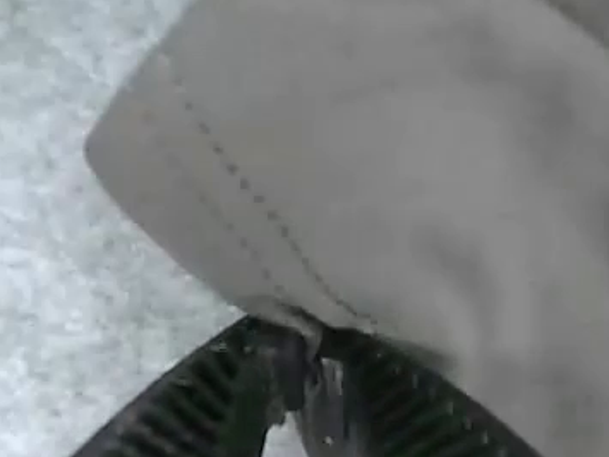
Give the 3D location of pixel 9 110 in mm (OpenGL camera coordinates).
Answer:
(-39, 15, -105)

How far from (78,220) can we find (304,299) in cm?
3.5

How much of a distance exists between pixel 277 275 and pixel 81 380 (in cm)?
3.6

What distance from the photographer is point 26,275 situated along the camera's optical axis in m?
0.117

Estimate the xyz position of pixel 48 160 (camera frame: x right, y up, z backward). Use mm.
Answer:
(-35, 9, -108)

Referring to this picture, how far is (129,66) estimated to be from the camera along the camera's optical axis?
0.101 m

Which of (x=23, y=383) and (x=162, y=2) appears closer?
(x=162, y=2)

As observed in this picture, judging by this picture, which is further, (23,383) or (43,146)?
(23,383)

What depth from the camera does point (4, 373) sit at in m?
0.127

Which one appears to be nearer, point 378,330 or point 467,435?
point 467,435

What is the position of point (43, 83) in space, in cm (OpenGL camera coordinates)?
(-3.4, 1.9, -10.3)

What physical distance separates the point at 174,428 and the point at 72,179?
37 millimetres

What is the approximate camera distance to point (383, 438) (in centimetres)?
10.0

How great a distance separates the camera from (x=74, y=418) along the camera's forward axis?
130 mm

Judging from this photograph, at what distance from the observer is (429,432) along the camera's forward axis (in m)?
0.100

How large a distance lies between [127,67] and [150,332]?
0.041 meters

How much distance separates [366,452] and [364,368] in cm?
1.7

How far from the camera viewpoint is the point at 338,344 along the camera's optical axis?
120 millimetres

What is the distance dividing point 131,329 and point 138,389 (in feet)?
0.038

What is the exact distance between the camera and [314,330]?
0.400 feet

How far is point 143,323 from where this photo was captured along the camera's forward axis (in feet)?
0.392
